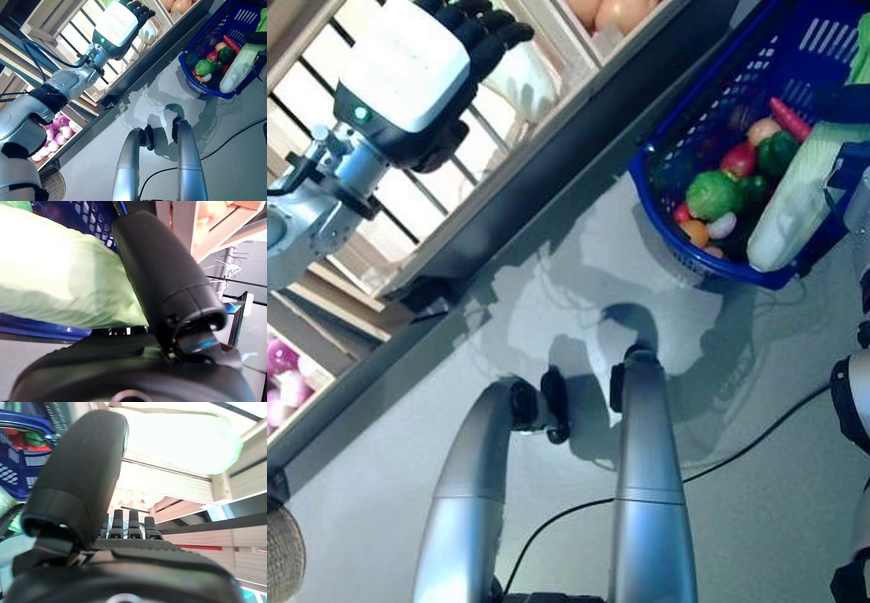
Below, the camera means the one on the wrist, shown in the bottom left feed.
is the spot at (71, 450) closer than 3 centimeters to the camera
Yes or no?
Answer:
no
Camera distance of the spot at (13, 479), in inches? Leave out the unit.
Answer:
22
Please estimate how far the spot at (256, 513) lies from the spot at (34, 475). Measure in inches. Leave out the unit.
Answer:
34
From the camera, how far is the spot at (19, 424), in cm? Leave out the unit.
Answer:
29
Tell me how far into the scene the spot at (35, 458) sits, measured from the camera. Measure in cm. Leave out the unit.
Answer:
67
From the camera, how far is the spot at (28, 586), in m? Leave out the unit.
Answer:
0.04
